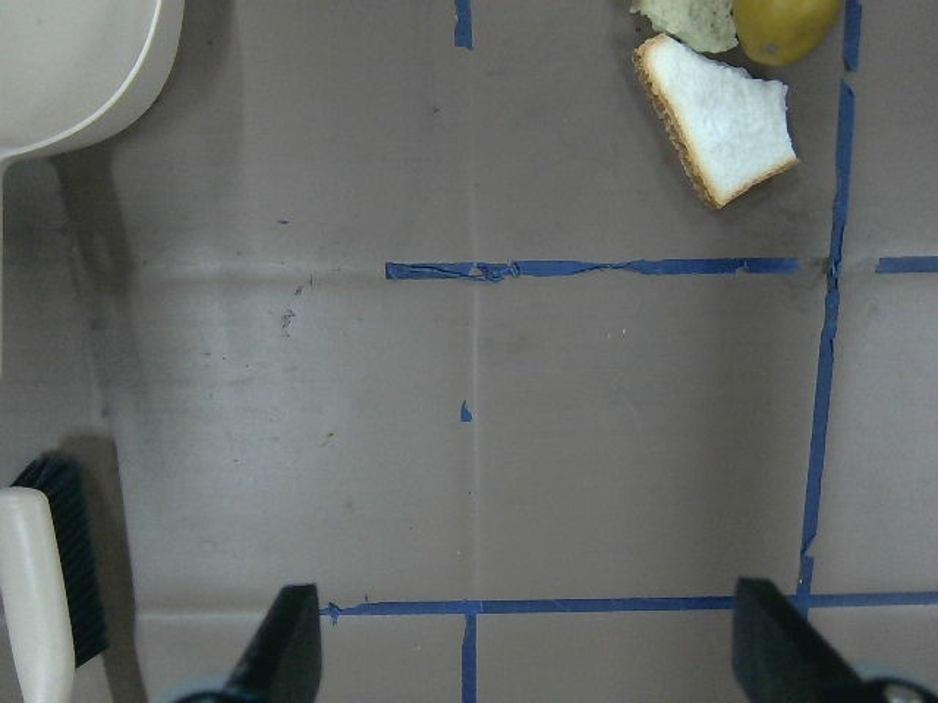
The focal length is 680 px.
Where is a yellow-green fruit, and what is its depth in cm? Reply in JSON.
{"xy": [780, 30], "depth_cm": 36.6}
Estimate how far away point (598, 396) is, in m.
0.457
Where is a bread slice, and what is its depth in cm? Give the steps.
Location: (721, 113)
Opposite edges: (668, 131), (772, 80)
Size in pixels = √((772 - 668)² + (131 - 80)²) = 116 px
True size ≈ 6.7 cm
Distance = focal length × true size / size in pixels = 680 × 6.7 / 116 = 39.3 cm
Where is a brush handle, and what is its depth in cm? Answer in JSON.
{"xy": [31, 567], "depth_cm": 41.8}
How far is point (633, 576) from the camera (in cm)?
48.2
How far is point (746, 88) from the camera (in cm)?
40.6
